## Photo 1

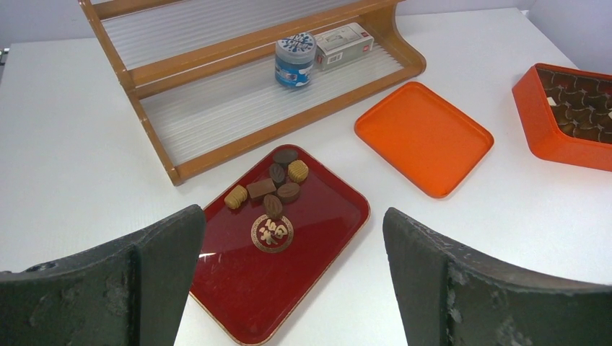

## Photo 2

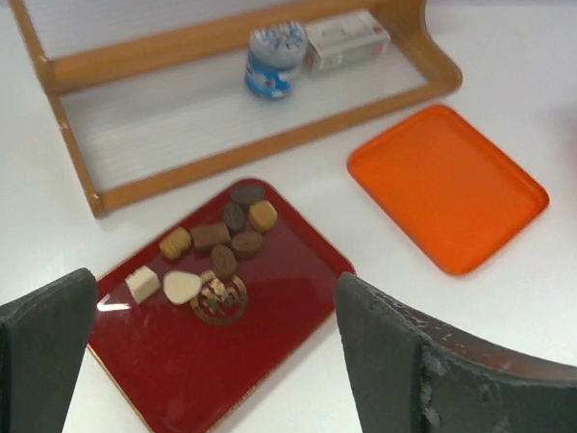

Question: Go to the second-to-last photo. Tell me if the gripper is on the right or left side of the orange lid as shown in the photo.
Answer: left

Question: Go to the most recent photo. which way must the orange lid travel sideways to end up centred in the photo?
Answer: left

